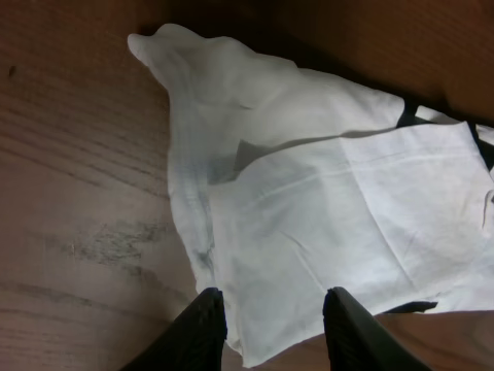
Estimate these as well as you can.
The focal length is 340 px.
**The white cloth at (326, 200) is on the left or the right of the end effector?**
right

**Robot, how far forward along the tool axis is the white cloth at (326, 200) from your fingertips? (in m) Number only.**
0.111

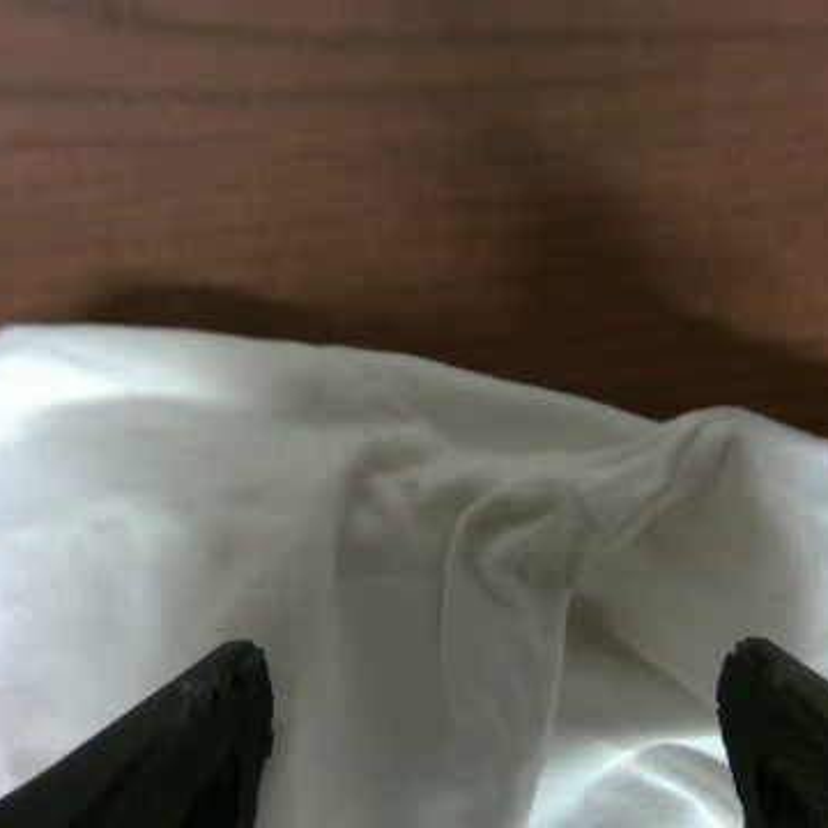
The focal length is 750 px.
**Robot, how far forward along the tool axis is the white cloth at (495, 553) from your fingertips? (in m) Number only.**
0.043

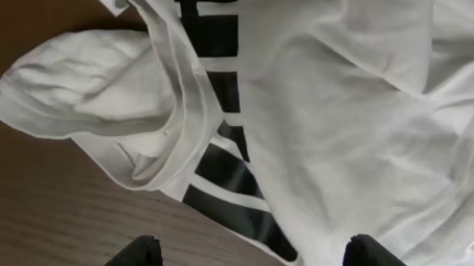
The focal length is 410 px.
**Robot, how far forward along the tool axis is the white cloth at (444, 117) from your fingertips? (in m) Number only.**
0.172

